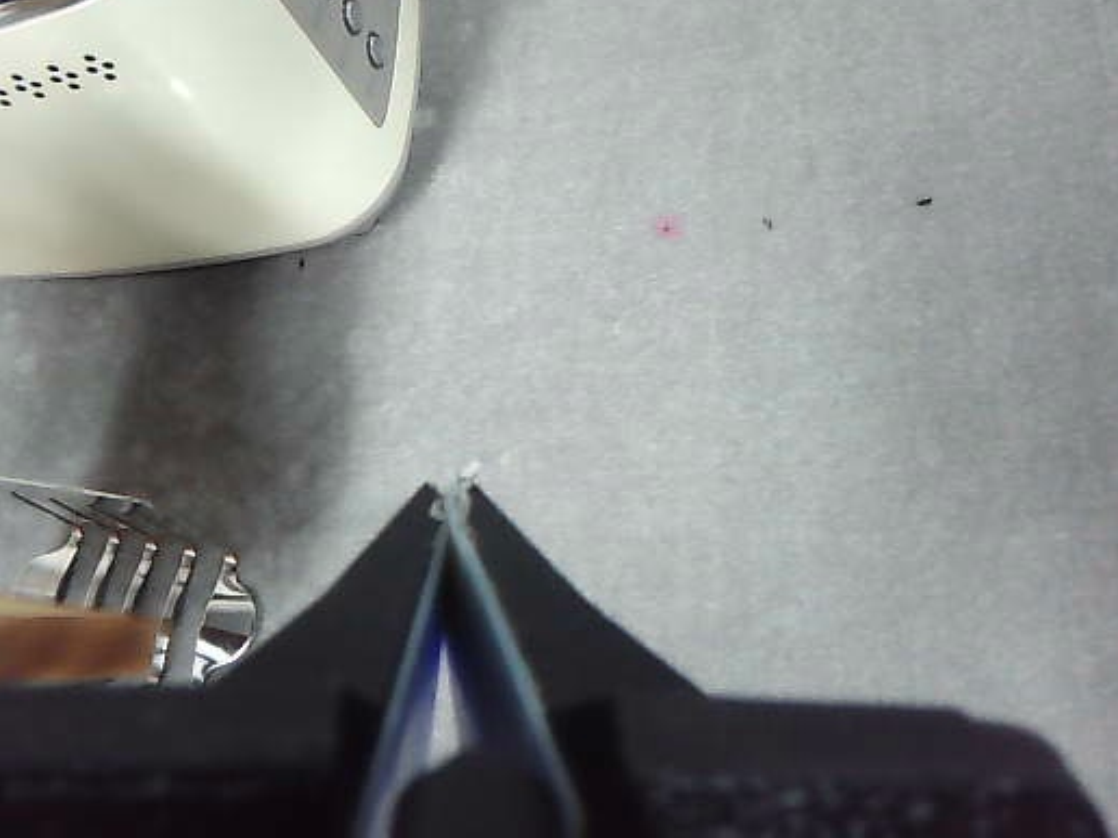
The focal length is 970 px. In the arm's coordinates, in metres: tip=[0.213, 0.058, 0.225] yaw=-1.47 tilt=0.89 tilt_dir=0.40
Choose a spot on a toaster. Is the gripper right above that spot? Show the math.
Toaster: pixel (81, 35)
Going straight down, the gripper lands at: (687, 678)
Gap right in the picture ≈ -0.132 m
Gap up in the picture ≈ 0.159 m
Picture right, in the arm's axes = (cos(yaw), sin(yaw)) = (cos(-1.47), sin(-1.47)) = (0.101, -0.995)
Picture up, in the arm's axes = (-sin(yaw), cos(yaw)) = (0.995, 0.101)
Move = gap right × picture right + gap up × picture up = -0.132 × (0.101, -0.995) + 0.159 × (0.995, 0.101) = (0.145, 0.147) m
Goal = tip + move = (0.213, 0.058) + (0.145, 0.147) = (0.358, 0.205) m
Distance to move = √(0.145² + 0.147²) = 0.206 m
Lined up (within 0.02 m)? 0.206 ≥ 0.02, so no
